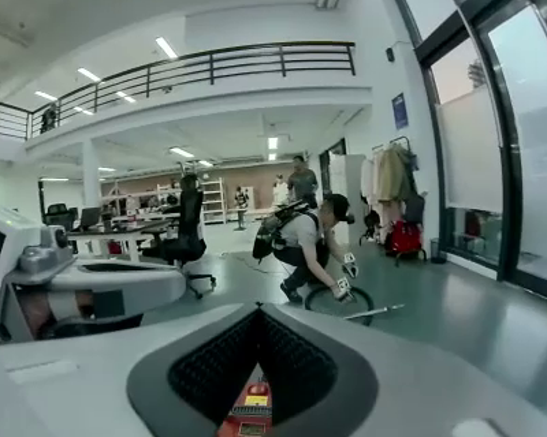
farther one between the spot at [111, 81] and the spot at [408, 48] = The spot at [111, 81].
camera depth of the spot at [300, 51] = 2.83 m.
the spot at [99, 94] distance from viewpoint = 2.85 m.
